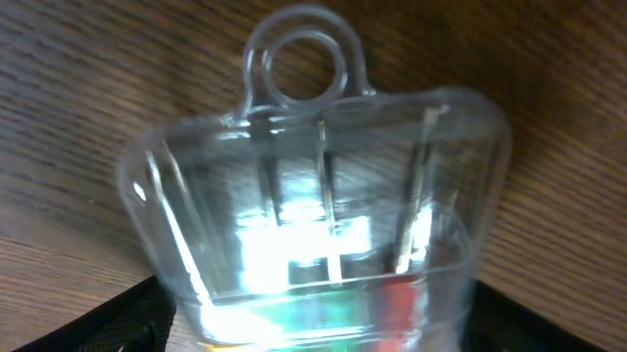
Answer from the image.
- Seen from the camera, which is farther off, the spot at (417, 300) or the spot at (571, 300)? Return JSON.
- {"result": "spot at (571, 300)"}
